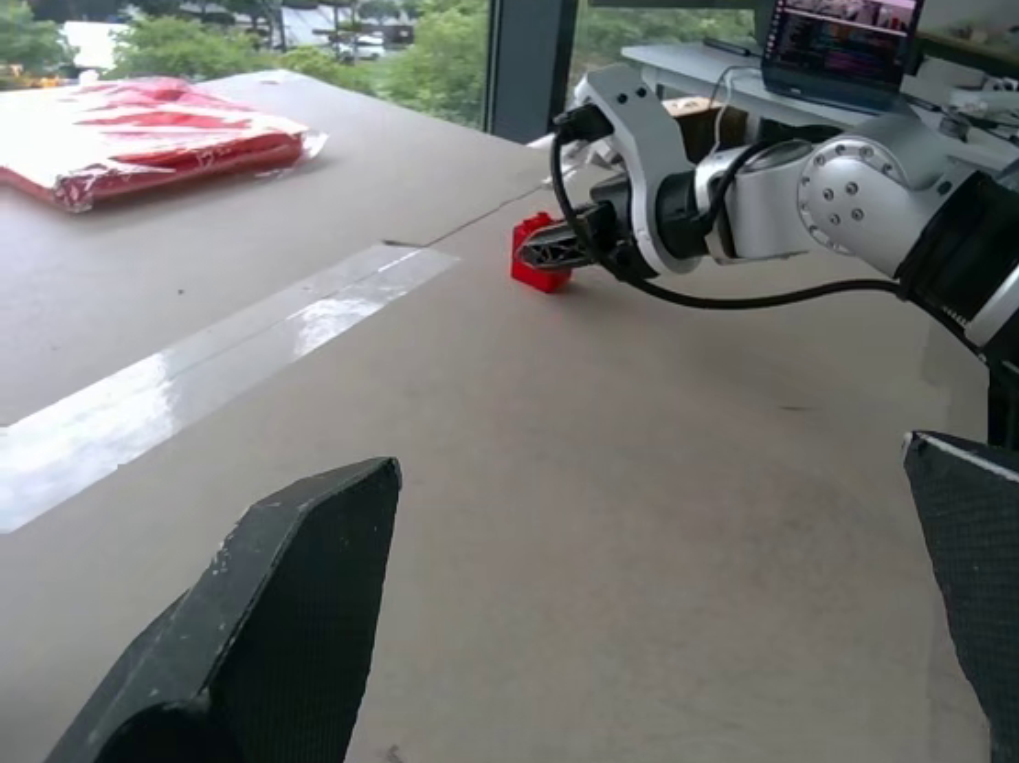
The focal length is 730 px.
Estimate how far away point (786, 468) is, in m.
0.361
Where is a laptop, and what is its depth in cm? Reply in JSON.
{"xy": [838, 50], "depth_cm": 123.6}
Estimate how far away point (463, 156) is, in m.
0.665
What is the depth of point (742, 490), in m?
0.343
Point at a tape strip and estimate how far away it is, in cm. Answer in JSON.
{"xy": [76, 442], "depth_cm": 30.7}
